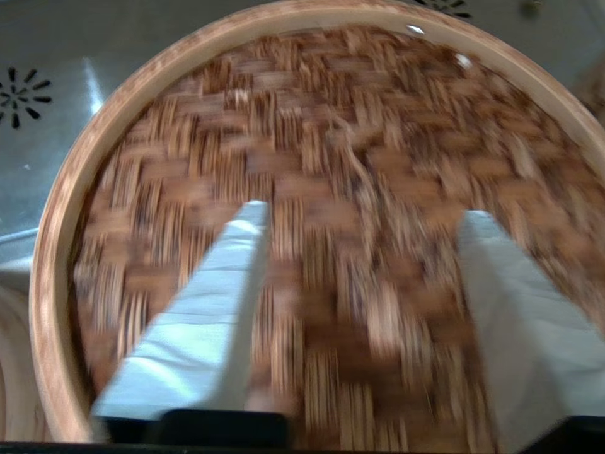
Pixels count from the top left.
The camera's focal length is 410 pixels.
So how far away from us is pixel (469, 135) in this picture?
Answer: ~20 centimetres
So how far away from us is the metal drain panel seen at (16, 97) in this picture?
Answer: ~50 centimetres
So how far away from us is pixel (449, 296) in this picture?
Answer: ~18 centimetres
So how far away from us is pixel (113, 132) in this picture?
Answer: ~21 centimetres
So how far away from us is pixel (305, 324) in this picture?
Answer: ~17 centimetres
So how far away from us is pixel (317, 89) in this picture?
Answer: ~22 centimetres
